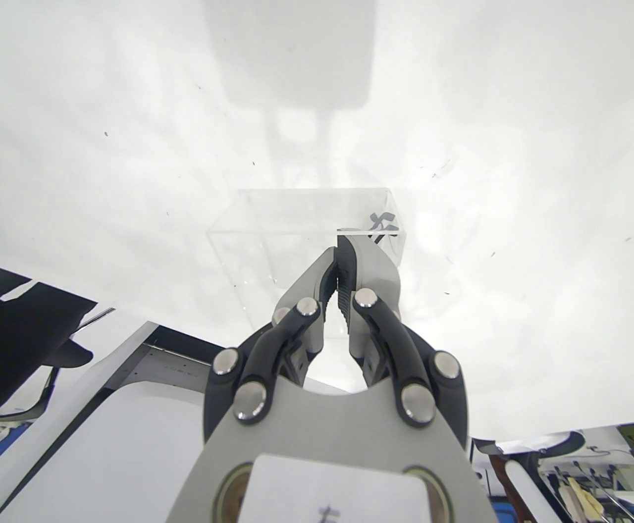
> Which is farther out, pixel x=513, y=315 or pixel x=227, y=114?
pixel x=513, y=315
> Identify the one closer to the camera: pixel x=336, y=191 or pixel x=410, y=109.
pixel x=410, y=109
> Straight-line distance, pixel x=99, y=365 to the white desk at x=496, y=147? Answer in inches.
20.0 in
> Is it pixel x=189, y=163 or pixel x=99, y=365 that's closer to the camera?
pixel x=189, y=163
> Check whether the distance from the camera to the white desk at x=496, y=147 exceeds 2.5 in. (yes/no)
yes
> Checking: how far is pixel x=567, y=108 from my camera right now? Answer in inches.
3.9 in
